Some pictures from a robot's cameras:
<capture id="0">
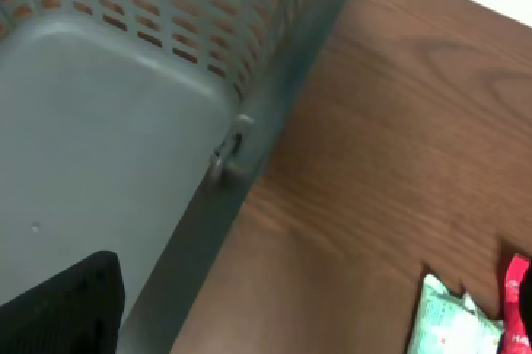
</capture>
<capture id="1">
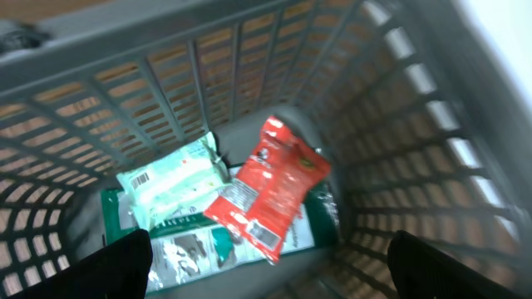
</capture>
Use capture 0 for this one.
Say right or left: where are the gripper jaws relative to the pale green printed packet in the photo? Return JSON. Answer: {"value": "left"}
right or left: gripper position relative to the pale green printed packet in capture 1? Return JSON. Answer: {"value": "right"}
